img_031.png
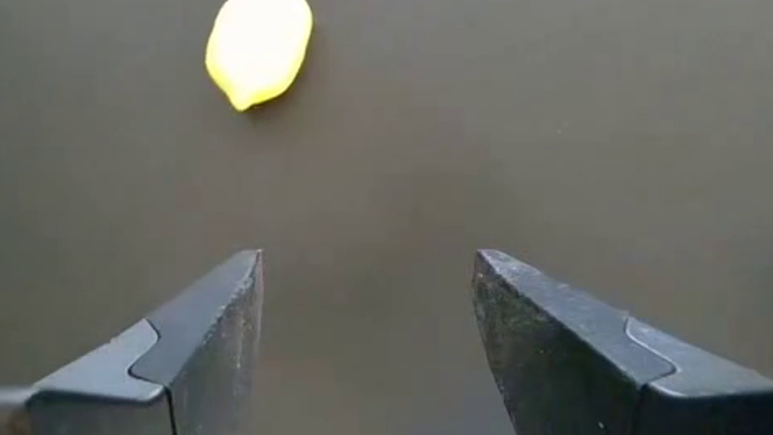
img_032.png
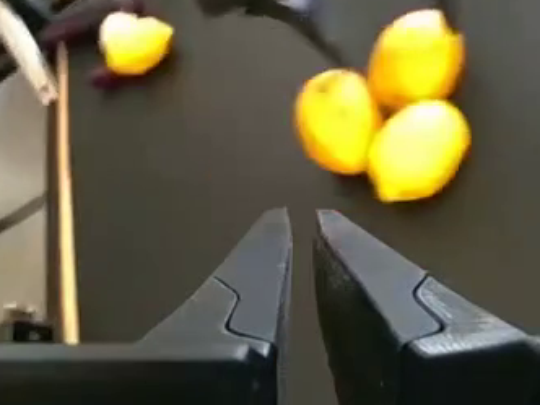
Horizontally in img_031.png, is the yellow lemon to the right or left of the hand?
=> Left
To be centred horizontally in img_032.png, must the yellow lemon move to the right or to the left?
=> Left
